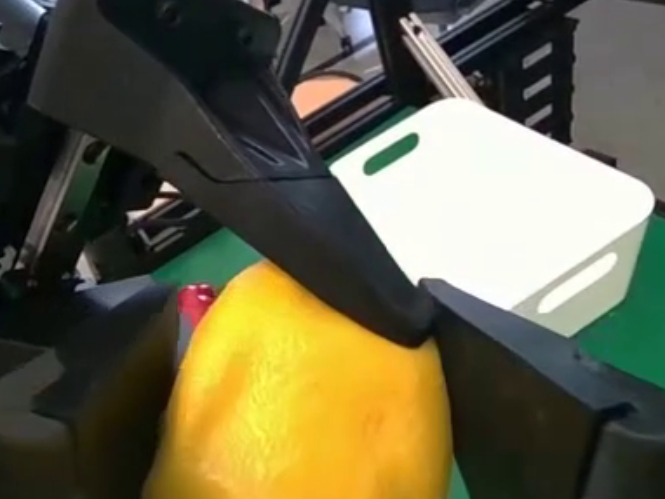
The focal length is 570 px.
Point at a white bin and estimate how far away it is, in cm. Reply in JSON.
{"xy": [503, 216], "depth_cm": 36.5}
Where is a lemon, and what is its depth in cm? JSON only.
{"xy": [307, 437], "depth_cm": 7.8}
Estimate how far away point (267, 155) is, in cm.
9.7
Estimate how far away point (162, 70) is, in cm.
9.5
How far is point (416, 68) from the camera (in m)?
0.603
